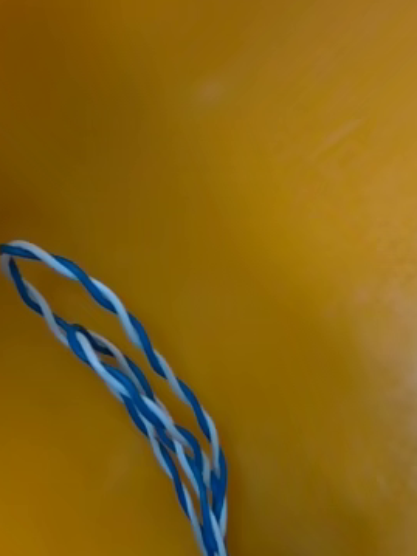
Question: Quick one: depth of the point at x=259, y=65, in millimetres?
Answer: 90 millimetres

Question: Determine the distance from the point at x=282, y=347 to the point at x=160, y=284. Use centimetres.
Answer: 2.2 centimetres

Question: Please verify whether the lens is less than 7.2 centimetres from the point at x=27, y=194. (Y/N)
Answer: N

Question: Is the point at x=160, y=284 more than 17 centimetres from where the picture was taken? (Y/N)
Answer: N

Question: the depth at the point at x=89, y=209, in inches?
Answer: 3.8 inches

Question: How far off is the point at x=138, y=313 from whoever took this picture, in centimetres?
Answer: 9.9 centimetres

